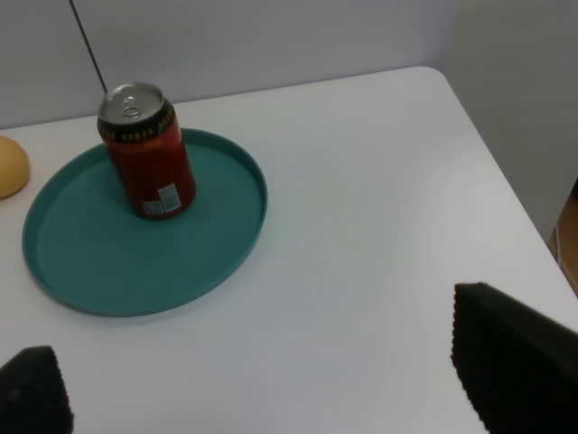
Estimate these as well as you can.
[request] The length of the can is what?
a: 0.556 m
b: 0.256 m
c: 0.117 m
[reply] c
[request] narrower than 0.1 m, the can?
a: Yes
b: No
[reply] a
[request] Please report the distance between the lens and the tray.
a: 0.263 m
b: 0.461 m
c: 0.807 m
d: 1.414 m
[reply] b
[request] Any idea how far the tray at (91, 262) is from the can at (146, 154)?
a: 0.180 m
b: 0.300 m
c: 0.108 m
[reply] c
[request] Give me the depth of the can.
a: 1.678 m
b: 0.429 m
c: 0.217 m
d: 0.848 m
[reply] b
